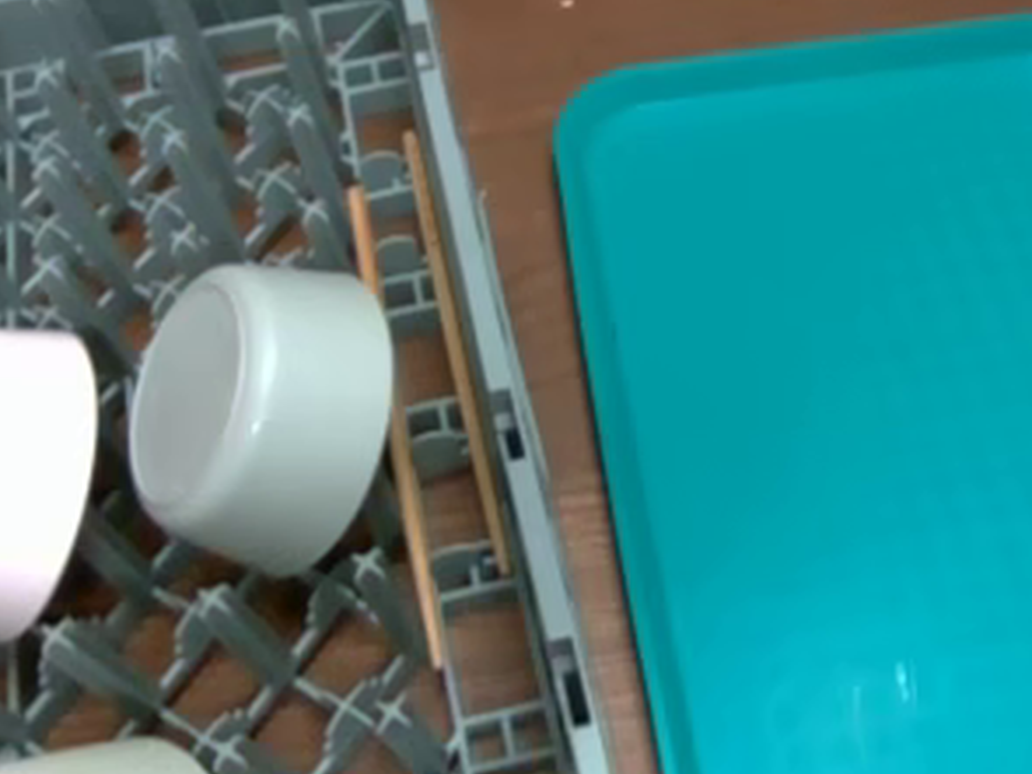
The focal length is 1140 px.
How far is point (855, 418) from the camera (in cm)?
50.8
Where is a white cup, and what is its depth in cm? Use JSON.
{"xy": [267, 369], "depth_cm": 38.0}
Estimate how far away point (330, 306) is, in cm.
40.1
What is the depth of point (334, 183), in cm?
52.5
